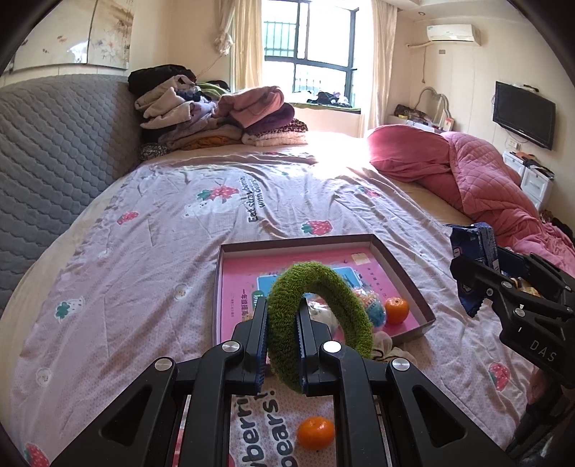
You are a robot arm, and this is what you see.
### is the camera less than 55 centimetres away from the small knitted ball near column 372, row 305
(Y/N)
Y

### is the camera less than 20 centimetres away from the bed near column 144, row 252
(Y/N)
N

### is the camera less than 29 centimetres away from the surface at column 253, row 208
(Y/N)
N

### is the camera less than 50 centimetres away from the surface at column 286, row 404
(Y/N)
Y

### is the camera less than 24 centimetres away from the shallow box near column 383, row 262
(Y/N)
N

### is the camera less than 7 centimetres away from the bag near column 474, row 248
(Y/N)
N

